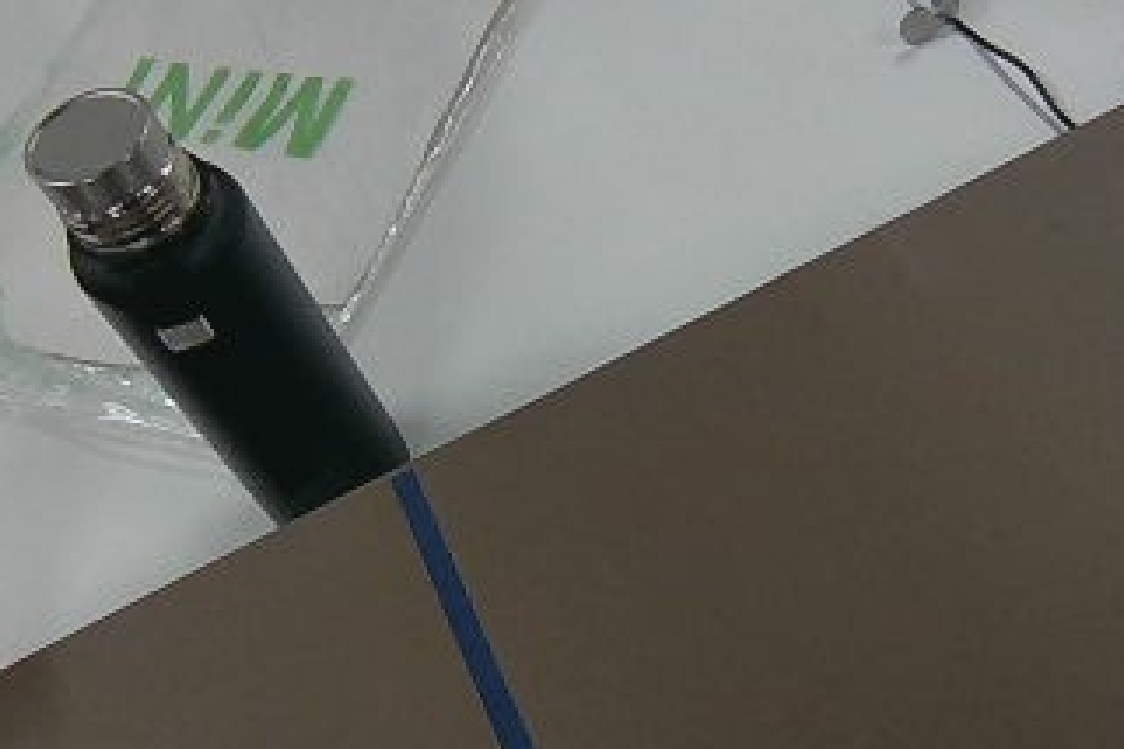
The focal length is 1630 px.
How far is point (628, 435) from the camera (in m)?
0.61
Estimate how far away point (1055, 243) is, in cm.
61.8
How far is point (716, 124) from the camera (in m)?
0.84
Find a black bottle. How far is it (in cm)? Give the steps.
Location: (229, 341)
Opposite edges: (131, 349), (281, 252)
Apparent size = √((281 - 131)² + (349 - 252)²) = 179 px
Actual size ≈ 6.6 cm
Depth = focal length × actual size / apparent size = 1630 × 6.6 / 179 = 60.1 cm
